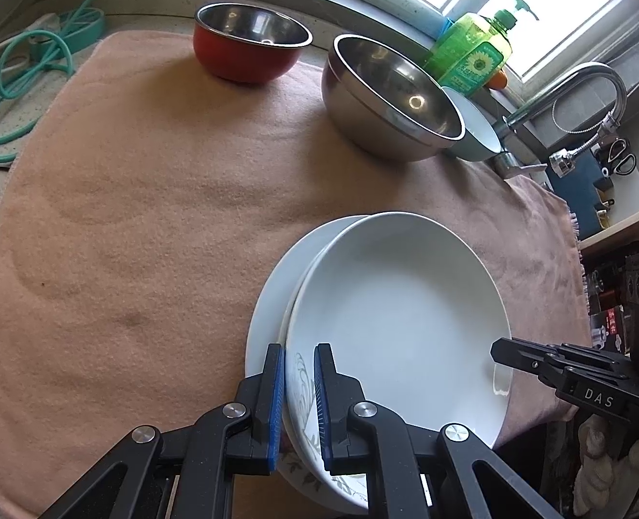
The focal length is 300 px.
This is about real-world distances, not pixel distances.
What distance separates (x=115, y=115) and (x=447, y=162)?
0.350 metres

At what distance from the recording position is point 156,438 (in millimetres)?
58

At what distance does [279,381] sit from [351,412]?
0.094ft

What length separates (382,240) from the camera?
17.3cm

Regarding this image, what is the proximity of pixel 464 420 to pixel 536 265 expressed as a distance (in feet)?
1.073

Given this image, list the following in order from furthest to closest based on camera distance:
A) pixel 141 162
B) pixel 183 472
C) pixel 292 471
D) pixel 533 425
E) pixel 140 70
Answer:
pixel 533 425, pixel 140 70, pixel 141 162, pixel 292 471, pixel 183 472

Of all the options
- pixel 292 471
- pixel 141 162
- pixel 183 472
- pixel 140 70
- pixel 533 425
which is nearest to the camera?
pixel 183 472

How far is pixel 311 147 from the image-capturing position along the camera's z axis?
0.759ft

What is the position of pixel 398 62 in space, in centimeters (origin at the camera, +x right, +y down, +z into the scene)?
(8.7, -20.9, 25.7)

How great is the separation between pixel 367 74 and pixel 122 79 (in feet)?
0.744

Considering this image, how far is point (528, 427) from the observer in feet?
0.843

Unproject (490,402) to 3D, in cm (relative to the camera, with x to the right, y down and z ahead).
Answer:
(12.5, 10.0, 16.9)

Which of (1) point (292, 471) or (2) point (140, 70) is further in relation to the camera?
(2) point (140, 70)

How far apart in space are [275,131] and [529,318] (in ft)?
1.213

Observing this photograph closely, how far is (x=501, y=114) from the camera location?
0.501 m

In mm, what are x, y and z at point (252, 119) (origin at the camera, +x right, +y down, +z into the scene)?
(-52, -114, 217)

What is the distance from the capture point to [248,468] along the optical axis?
0.060 meters

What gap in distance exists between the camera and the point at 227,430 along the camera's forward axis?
0.214 feet

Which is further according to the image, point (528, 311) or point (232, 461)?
point (528, 311)

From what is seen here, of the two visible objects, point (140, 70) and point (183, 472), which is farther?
point (140, 70)

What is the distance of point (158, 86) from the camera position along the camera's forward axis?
190 millimetres

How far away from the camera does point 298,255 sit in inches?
6.31

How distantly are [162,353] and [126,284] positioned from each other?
4.4cm
